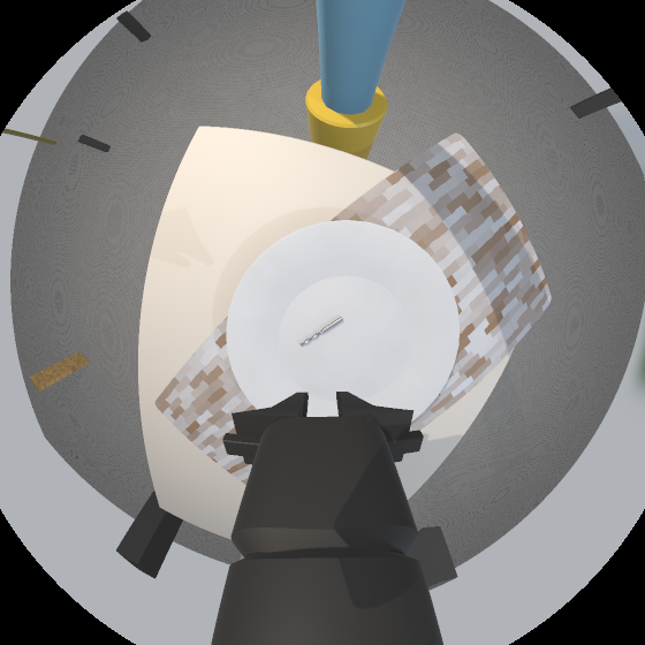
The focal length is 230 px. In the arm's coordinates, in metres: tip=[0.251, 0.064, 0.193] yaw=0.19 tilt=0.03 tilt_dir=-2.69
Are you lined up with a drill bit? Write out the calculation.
Drill bit: pixel (324, 329)
Going straight down, the gripper lands at: (324, 340)
Error right in the image ≈ -0.001 m
Error up in the image ≈ 0.012 m
Image right, in the arm's axes = (cos(yaw), sin(yaw)) = (cos(0.19), sin(0.19)) = (0.982, 0.189)
Image up, in the arm's axes = (-sin(yaw), cos(yaw)) = (-0.189, 0.982)
Move = error right · image right + error up · image up = -0.001 · (0.982, 0.189) + 0.012 · (-0.189, 0.982) = (-0.003, 0.012) m
New position = tip + move = (0.251, 0.064) + (-0.003, 0.012) = (0.248, 0.076) m
Length of the move = √((-0.003)² + 0.012²) = 0.012 m
Lined up (within 0.02 m)? 0.012 < 0.02, so yes
